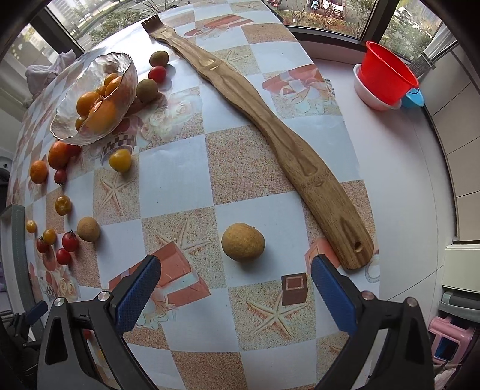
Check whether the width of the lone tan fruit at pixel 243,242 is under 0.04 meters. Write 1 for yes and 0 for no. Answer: 1
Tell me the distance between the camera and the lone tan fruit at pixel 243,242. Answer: Approx. 0.111 meters.
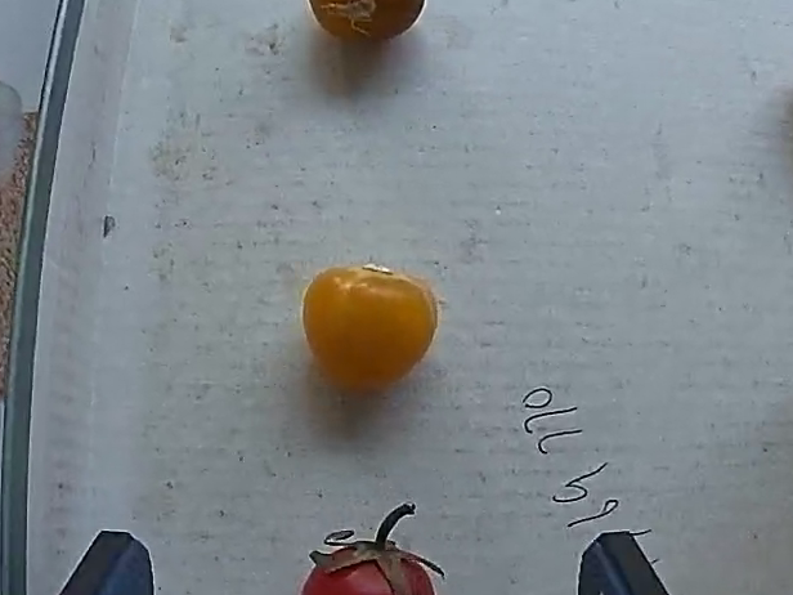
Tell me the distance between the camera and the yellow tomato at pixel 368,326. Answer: Approx. 0.127 meters.
